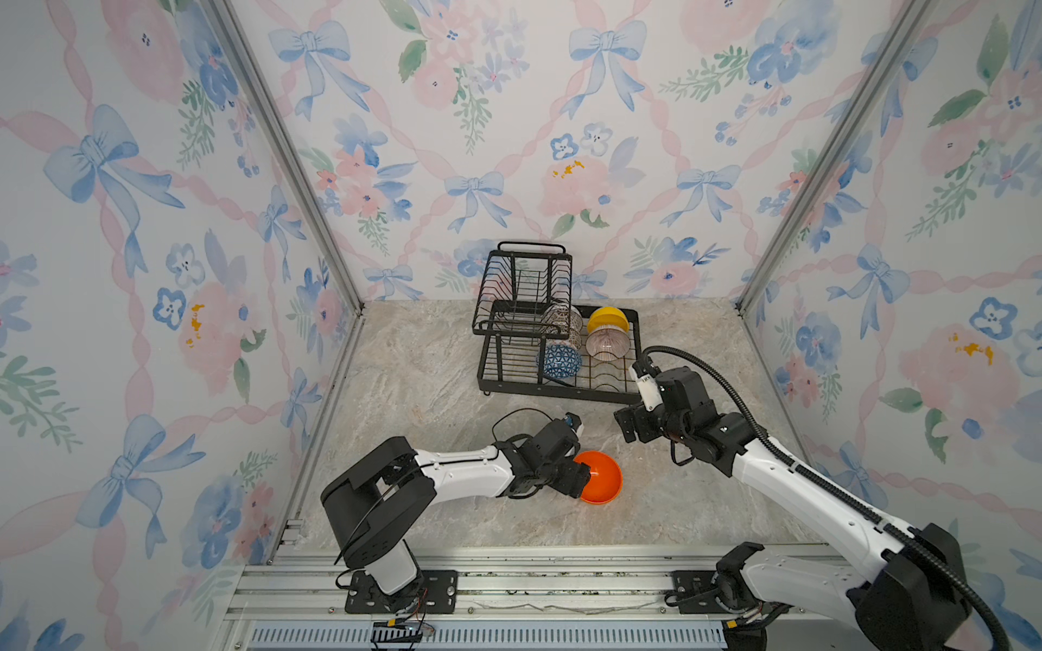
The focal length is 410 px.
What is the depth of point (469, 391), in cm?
103.7
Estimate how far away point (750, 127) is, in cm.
87.4
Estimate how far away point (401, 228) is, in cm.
106.2
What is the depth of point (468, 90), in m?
0.826
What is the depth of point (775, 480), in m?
0.508
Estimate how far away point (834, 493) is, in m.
0.474
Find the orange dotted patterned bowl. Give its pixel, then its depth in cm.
(569, 334), 84.3 cm
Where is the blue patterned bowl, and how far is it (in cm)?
(562, 362), 105.7 cm
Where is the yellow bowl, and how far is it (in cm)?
(605, 316), 107.3 cm
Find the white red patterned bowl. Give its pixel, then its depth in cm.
(567, 323), 84.6 cm
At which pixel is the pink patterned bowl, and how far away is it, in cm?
(608, 343), 109.8 cm
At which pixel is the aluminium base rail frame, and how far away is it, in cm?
(504, 598), 75.6 cm
